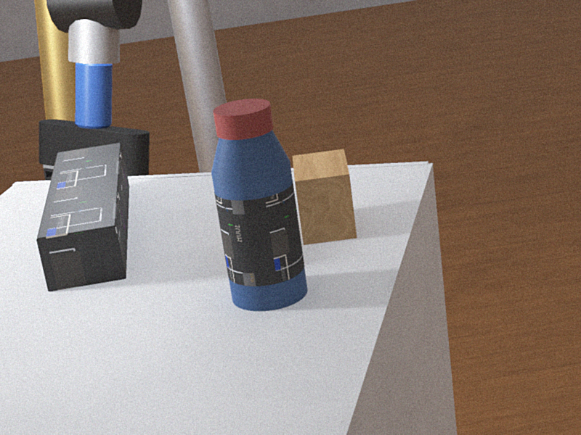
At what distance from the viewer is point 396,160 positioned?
2571 millimetres

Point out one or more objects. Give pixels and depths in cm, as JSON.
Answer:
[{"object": "block", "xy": [324, 196], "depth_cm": 67.9}]

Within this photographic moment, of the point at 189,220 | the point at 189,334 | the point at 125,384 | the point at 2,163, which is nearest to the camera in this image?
the point at 125,384

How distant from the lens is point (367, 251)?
0.668m

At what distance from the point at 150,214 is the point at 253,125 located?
0.215 meters

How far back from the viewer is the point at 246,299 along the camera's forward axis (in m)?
0.612

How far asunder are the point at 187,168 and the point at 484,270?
972mm

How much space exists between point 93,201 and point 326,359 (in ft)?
0.738

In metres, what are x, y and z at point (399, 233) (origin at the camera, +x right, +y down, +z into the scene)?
(0.066, 0.010, 0.687)

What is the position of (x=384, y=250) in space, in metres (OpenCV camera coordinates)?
(0.055, 0.019, 0.666)

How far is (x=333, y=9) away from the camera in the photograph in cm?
424.6

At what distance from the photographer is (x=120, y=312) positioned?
0.634 meters

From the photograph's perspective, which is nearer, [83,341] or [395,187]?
[83,341]

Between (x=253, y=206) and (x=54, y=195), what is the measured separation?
19.4 centimetres

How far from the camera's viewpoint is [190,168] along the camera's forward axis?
8.901ft

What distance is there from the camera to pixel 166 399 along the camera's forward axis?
1.758 feet

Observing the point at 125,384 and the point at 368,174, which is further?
the point at 368,174

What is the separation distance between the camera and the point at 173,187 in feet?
2.701
